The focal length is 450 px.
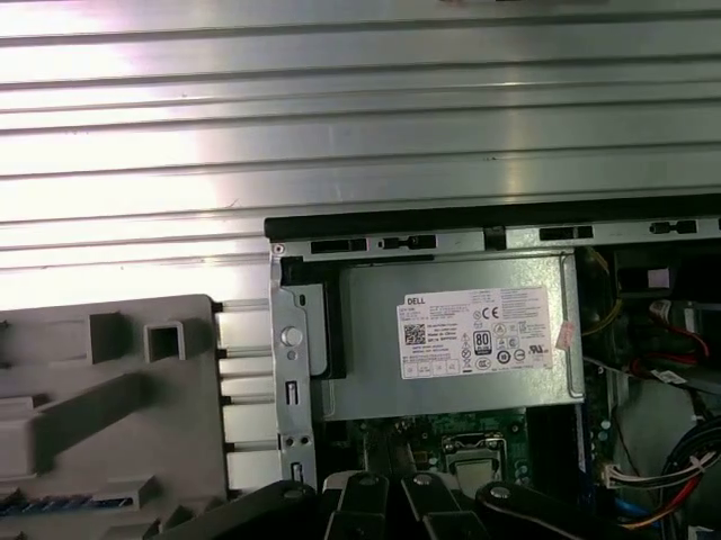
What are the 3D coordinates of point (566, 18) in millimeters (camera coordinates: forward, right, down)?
(393, 185, -230)

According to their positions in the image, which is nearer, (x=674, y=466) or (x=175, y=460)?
(x=674, y=466)

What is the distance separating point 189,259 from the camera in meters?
0.381

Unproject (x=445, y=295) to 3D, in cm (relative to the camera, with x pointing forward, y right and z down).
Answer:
(22.6, 4.4, 1.0)

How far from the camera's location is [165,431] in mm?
369

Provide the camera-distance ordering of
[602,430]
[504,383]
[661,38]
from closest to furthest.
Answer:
[504,383]
[602,430]
[661,38]

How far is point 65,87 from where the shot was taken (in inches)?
15.09

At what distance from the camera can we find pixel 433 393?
225mm

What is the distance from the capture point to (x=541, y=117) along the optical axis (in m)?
0.390

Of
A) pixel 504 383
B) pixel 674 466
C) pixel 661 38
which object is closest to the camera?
pixel 504 383

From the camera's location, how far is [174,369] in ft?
1.218

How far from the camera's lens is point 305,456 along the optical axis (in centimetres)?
20.9

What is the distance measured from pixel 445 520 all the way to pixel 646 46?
1.515ft

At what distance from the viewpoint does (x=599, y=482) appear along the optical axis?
13.65 inches

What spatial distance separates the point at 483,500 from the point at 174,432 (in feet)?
1.086

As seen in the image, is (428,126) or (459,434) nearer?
(459,434)

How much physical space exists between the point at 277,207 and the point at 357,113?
0.353 ft

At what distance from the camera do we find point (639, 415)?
1.231 feet

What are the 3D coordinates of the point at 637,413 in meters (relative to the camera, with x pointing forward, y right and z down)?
(0.375, 0.236, 0.117)

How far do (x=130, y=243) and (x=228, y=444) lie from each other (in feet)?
0.628

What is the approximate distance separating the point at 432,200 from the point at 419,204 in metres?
0.011

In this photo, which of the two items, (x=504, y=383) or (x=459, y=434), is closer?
(x=504, y=383)

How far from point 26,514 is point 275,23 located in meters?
0.450
